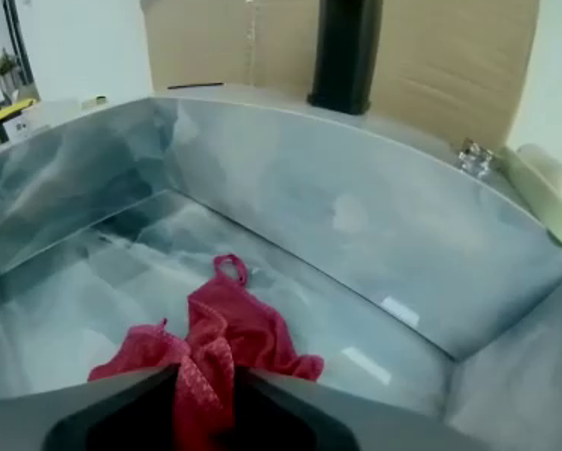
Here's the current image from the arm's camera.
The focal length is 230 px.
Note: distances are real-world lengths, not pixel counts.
How far would I have to move to get from the point at (38, 312) to the point at (38, 184) in a straight line? Reply in plain English. The distance is about 5.4 in.
The point at (38, 184) — depth? Reply in plain English. Maybe 5.8 in.
Depth reading at the point at (101, 53)? Reply in plain English. That's 18.6 in.
